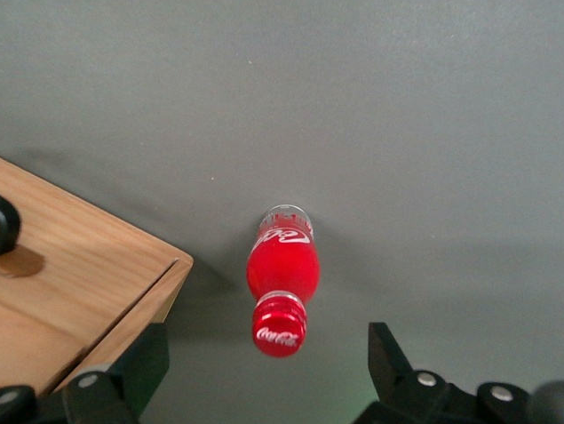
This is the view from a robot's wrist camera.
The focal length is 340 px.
the point at [362, 241] ↔ the coke bottle @ [282, 277] distance: 162 millimeters
the coke bottle @ [282, 277] distance to camera: 208 millimeters
estimated 3D distance, the point at [359, 179] to the point at [181, 228]: 183 millimeters
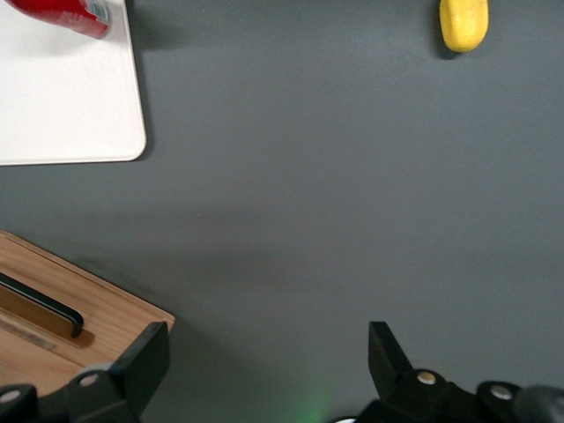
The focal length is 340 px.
the point at [26, 78] ↔ the tray @ [62, 106] distance: 60 millimeters
the tray @ [62, 106] distance to camera: 502 millimeters
estimated 3D distance, the point at [211, 313] to the point at [345, 156]: 350 millimeters
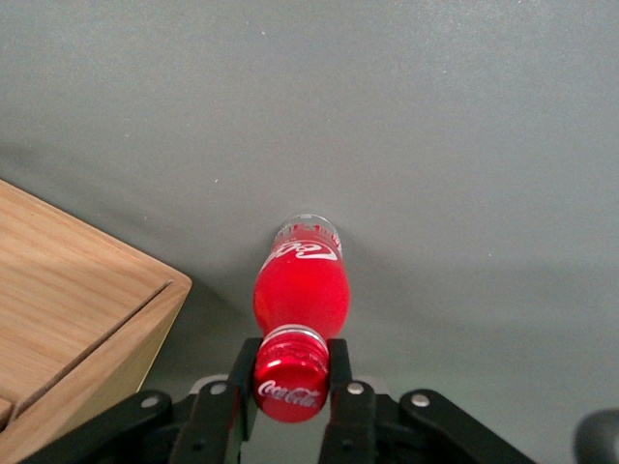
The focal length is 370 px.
the point at [132, 348] ↔ the bottle @ [301, 291] distance: 98 millimeters
the bottle @ [301, 291] distance to camera: 169 millimeters
estimated 3D distance, the point at [472, 393] to the point at [491, 160]: 212 millimeters
